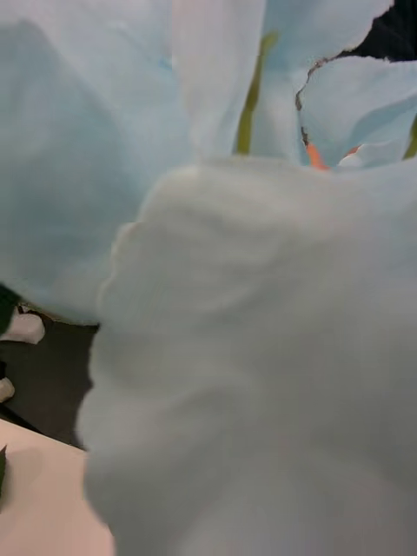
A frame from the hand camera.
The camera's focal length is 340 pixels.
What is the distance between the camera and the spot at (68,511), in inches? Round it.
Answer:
Estimated at 19 inches.
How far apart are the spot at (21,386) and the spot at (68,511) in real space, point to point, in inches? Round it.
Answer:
That's roughly 63 inches.
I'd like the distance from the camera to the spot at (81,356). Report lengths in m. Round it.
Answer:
Approximately 2.03 meters.
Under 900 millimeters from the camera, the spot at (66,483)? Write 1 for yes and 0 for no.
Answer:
1
